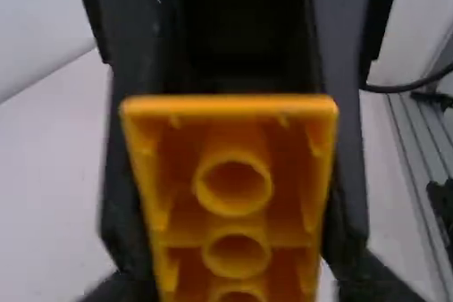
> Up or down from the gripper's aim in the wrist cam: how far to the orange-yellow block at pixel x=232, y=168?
37 millimeters up.
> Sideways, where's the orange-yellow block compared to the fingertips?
About 3 millimeters to the left, I think.
